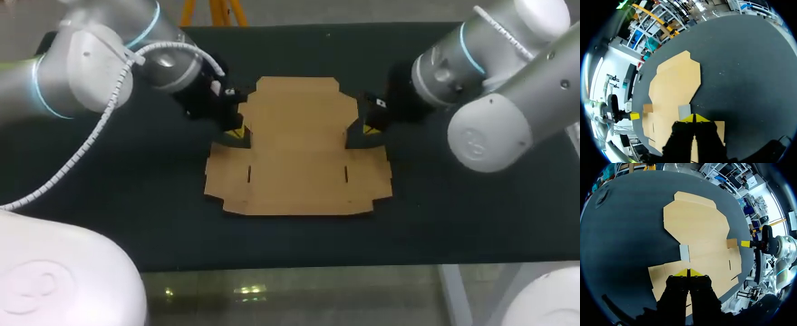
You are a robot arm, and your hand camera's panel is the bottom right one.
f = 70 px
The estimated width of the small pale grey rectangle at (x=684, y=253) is 2.1 cm.
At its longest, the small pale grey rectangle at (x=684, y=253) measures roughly 3.7 cm.
